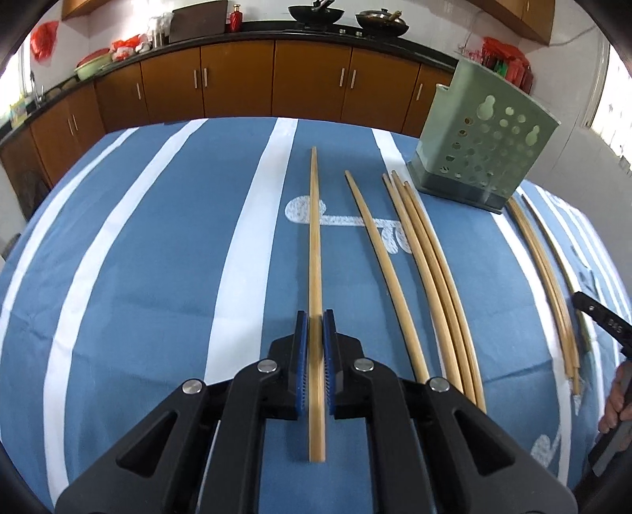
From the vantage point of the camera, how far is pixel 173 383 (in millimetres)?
98

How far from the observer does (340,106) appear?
112.2 cm

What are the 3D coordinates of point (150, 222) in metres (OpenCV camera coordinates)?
(-0.131, -0.027, 0.160)

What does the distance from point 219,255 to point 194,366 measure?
0.07m

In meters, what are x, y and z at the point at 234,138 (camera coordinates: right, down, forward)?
(-0.095, -0.138, 0.250)

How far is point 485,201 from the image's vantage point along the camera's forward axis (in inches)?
8.69

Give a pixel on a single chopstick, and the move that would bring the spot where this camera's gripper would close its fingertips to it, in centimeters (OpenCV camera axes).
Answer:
(385, 261), offset (4.6, -3.1, 2.6)

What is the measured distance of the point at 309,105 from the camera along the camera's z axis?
1.11 m

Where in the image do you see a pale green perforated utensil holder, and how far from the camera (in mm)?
(479,157), 182 mm

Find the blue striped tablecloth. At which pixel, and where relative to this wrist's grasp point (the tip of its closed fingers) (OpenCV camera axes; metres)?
(157, 257), offset (-0.108, -0.034, 0.012)

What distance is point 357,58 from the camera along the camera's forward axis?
0.90 metres

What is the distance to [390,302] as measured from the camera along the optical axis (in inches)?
5.65

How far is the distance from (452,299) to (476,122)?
15.2 cm

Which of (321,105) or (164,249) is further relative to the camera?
(321,105)

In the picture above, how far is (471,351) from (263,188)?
0.20m

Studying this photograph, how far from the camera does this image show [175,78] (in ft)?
2.82

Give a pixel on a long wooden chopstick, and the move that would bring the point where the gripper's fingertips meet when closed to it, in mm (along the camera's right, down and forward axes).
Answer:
(315, 245), offset (0, -42, 29)

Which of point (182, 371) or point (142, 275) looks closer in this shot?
point (182, 371)

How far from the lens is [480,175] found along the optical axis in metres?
0.20

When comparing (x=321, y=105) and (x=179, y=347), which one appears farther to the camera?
(x=321, y=105)

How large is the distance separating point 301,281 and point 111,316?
128 millimetres
